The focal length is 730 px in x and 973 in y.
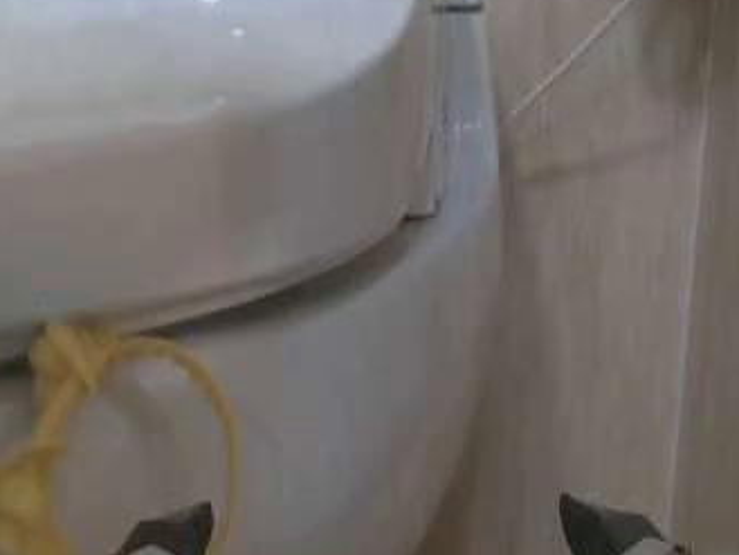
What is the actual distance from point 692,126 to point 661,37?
76 millimetres

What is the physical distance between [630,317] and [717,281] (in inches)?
3.70

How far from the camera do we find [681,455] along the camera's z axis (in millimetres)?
746

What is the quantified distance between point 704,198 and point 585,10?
19.1cm

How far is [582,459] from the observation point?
0.776 m

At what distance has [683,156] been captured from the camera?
740 mm

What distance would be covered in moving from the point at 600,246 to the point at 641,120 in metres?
0.104

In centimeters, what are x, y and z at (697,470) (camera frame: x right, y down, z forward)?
(31.7, 14.1, 70.1)

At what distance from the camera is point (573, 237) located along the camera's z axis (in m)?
0.767

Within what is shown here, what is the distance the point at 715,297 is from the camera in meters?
0.693

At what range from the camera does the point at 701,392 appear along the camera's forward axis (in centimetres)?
71.1

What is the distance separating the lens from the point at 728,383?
0.648 metres

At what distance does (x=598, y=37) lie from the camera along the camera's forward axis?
75.6 cm

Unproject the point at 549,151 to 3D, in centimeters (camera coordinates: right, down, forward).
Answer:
(18.8, -9.9, 77.1)

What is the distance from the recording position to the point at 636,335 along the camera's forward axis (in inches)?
29.75

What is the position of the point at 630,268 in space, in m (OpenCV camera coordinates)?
(0.269, -0.007, 0.755)
